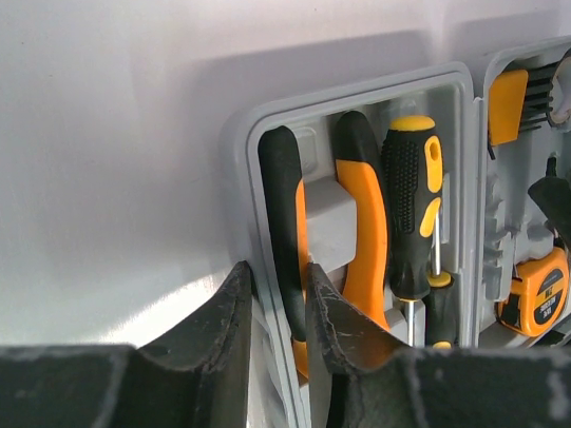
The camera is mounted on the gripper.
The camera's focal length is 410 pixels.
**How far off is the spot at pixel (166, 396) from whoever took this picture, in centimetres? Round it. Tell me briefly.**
From where the picture was taken, the spot at pixel (166, 396) is about 4 centimetres away.

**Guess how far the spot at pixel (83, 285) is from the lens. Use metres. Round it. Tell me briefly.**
The camera sees the spot at pixel (83, 285) at a depth of 0.13 metres.

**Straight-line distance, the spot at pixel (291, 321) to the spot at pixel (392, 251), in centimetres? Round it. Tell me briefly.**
The distance from the spot at pixel (291, 321) to the spot at pixel (392, 251) is 6 centimetres.

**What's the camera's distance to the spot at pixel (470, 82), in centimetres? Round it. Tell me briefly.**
Looking through the camera, the spot at pixel (470, 82) is about 17 centimetres away.

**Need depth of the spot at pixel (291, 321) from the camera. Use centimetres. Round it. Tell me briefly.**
In this image, the depth of the spot at pixel (291, 321) is roughly 15 centimetres.

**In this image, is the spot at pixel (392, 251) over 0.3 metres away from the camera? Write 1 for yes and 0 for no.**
0

